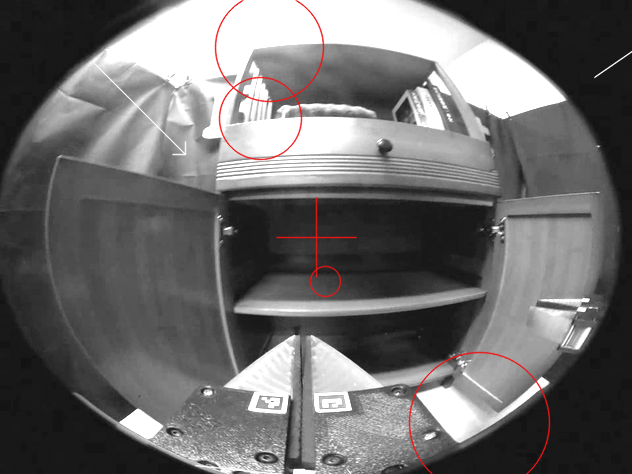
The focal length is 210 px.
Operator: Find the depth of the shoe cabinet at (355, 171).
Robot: approximately 32.1 centimetres
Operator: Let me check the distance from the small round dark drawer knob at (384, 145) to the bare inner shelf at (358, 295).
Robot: approximately 32.7 centimetres
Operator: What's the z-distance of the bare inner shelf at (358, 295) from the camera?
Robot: approximately 41.5 centimetres
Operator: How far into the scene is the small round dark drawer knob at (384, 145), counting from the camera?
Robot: approximately 30.5 centimetres
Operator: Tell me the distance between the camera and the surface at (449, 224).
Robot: approximately 51.5 centimetres
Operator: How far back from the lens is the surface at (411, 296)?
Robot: approximately 38.4 centimetres
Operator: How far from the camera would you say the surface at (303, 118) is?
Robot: approximately 31.9 centimetres
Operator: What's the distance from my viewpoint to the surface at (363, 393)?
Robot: approximately 6.0 centimetres
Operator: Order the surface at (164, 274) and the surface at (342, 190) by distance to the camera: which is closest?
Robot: the surface at (164, 274)
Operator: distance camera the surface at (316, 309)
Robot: approximately 34.6 centimetres
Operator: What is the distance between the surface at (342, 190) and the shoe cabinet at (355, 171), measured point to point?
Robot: approximately 4.2 centimetres
